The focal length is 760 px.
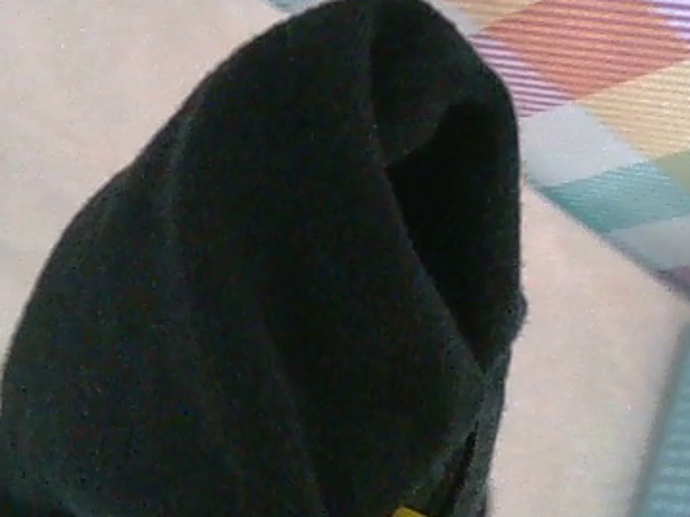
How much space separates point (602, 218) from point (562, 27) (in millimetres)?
244

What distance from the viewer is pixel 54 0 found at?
375 millimetres

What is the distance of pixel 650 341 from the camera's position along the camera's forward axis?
656 mm

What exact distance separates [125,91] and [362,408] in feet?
1.16

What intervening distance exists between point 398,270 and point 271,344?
1.5 centimetres

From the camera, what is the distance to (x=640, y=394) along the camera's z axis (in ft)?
2.09

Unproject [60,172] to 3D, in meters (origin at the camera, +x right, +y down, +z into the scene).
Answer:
(-0.140, -0.042, 0.367)

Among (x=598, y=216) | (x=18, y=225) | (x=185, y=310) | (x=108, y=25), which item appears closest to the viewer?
(x=185, y=310)

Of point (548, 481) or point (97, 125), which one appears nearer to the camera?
point (97, 125)

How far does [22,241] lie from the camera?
35.2 centimetres

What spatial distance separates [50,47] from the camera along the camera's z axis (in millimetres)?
371

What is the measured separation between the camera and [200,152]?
2.99 inches

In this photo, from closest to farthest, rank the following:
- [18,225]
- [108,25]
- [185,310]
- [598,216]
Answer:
1. [185,310]
2. [18,225]
3. [108,25]
4. [598,216]

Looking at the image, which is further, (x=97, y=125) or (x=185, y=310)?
(x=97, y=125)

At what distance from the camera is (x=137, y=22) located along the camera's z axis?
1.316ft

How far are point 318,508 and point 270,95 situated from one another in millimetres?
40

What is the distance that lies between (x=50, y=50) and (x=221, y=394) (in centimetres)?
34.8

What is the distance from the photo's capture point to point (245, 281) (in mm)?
75

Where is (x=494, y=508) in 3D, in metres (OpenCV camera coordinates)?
(0.103, 0.171, 0.518)

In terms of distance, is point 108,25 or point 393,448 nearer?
point 393,448

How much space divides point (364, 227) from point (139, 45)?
1.190ft

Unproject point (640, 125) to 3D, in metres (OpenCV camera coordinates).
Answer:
(0.197, -0.089, 0.505)

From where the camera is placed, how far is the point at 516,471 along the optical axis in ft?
1.76
